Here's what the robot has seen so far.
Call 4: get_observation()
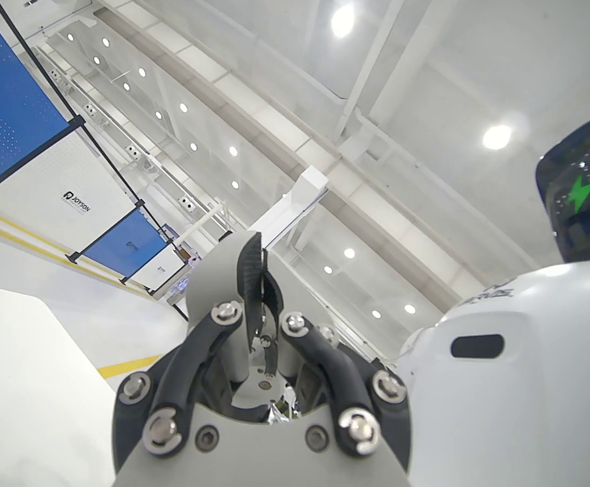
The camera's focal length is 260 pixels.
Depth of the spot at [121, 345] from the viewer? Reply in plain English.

Approximately 226.6 cm.

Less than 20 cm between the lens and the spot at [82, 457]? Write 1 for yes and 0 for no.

0

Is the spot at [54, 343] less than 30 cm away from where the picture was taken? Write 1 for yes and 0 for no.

0

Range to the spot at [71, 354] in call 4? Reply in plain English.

53.1 cm or so.

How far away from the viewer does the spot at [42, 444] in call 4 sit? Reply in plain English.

Approximately 29.8 cm.

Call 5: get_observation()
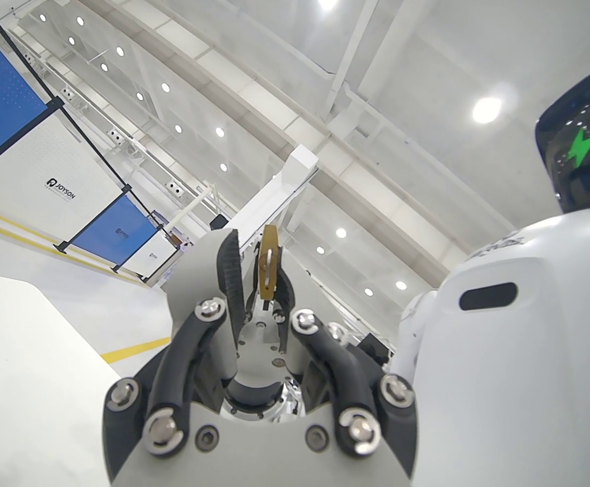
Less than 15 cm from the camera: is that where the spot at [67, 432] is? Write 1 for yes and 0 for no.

0

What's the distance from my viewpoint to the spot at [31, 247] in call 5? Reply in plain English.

About 215.2 cm from the camera.

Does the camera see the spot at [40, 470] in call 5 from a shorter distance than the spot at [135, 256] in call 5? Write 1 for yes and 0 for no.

1

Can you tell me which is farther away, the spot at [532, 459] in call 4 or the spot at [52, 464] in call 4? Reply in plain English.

The spot at [52, 464] in call 4 lies farther out.

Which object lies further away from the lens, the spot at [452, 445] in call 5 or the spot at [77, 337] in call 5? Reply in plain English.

The spot at [77, 337] in call 5 sits farther back.

